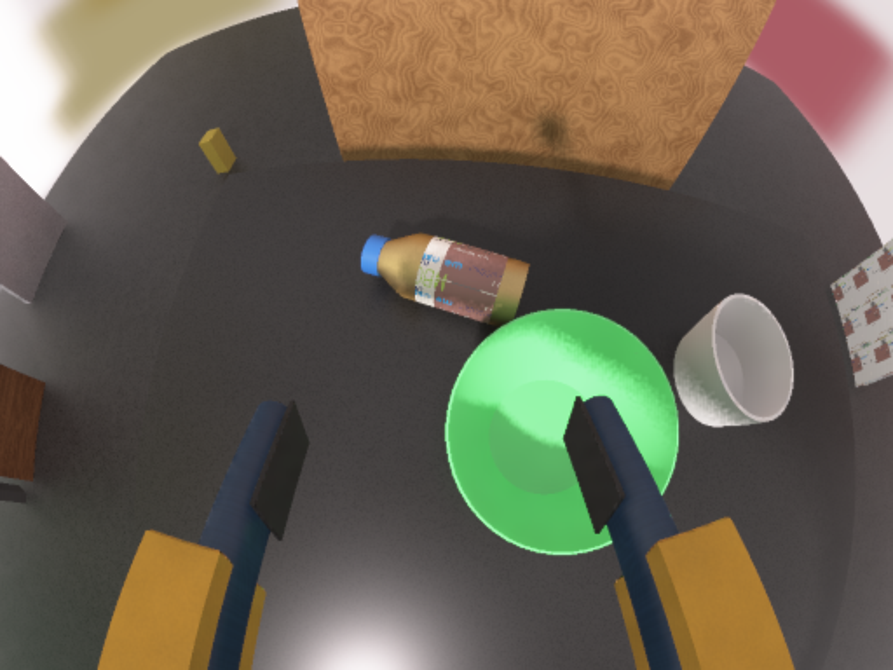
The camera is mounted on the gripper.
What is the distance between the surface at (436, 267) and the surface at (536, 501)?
Roughly 17 cm
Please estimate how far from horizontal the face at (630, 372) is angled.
Roughly 69 deg
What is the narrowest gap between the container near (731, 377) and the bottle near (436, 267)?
Roughly 14 cm
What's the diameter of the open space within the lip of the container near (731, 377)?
Roughly 9 cm
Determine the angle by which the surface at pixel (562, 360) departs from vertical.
Roughly 34 deg
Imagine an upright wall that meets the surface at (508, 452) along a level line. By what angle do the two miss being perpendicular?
Roughly 0 deg
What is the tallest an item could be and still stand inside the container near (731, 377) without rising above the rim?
Roughly 6 cm
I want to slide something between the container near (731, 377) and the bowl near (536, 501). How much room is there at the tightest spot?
Roughly 5 cm
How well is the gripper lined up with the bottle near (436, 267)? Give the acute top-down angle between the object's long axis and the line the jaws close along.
Roughly 21 deg
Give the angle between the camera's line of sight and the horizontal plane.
Roughly 69 deg
